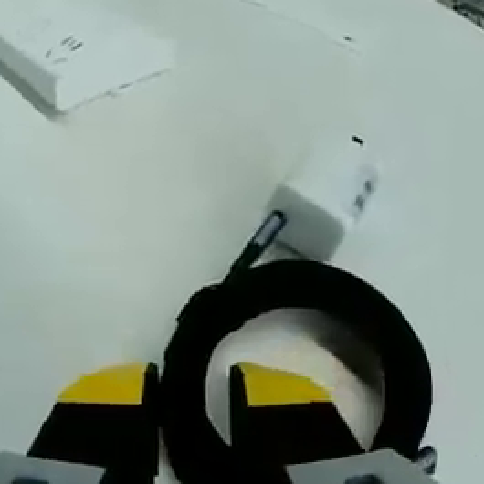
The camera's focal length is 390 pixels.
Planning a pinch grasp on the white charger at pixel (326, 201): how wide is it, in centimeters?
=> 3.2 cm.
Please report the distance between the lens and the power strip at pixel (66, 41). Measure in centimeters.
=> 22.5 cm.
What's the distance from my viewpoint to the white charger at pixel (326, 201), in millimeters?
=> 144 mm.
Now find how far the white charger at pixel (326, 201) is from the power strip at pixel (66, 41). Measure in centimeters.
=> 18.8 cm.
